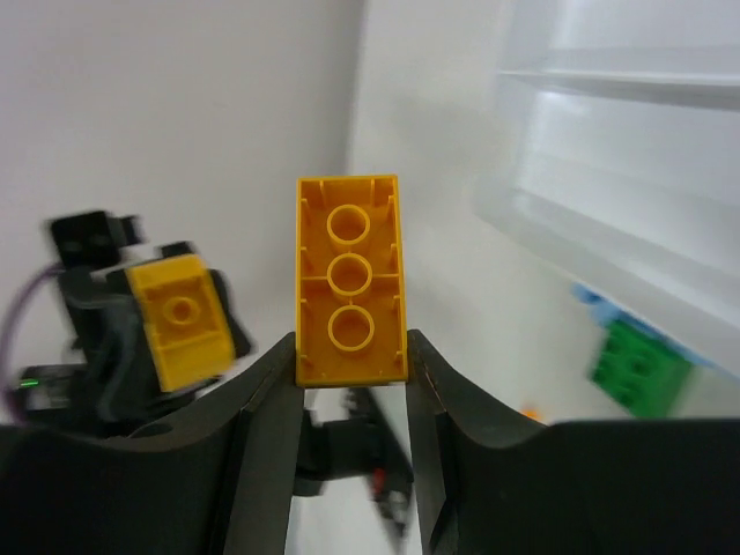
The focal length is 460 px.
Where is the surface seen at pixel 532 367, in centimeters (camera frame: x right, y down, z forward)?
(9.1, 4.9, 25.9)

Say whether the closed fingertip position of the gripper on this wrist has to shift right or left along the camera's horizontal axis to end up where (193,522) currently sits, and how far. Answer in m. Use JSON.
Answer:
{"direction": "left", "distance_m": 0.018}

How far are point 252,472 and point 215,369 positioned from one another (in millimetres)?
164

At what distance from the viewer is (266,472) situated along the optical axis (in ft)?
0.294

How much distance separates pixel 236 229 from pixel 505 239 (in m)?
0.497

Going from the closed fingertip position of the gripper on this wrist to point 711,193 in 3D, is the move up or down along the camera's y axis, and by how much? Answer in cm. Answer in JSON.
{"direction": "up", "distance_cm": 5.1}

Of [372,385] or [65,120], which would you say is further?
[65,120]

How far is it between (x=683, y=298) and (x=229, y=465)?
17.8 centimetres

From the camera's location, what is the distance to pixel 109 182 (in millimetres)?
592

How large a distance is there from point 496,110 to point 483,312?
128 millimetres

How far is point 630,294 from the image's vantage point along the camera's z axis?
0.633 feet

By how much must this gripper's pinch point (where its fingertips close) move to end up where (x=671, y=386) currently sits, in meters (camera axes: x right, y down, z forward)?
(0.124, 0.023, 0.031)

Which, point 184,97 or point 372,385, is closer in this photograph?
point 372,385

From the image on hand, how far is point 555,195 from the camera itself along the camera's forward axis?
0.235m

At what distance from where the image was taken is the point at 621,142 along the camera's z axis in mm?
197

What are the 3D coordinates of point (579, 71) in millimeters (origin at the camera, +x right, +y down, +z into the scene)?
(99, -100, 215)

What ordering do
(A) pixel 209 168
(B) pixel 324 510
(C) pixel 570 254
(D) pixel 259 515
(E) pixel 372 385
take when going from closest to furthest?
(D) pixel 259 515, (E) pixel 372 385, (C) pixel 570 254, (A) pixel 209 168, (B) pixel 324 510

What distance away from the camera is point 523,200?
10.18 inches

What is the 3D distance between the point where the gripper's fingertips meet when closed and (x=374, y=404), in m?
0.355

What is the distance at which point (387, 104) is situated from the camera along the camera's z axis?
43.0cm

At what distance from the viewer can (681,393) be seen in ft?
0.588

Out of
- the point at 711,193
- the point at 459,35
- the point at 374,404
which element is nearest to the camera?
the point at 711,193

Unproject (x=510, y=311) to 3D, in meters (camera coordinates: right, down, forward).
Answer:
(0.084, 0.019, 0.276)

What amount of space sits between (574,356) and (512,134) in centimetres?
13.0

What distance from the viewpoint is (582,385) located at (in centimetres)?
22.6

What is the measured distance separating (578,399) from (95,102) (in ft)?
2.010

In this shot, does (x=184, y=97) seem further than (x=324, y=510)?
No
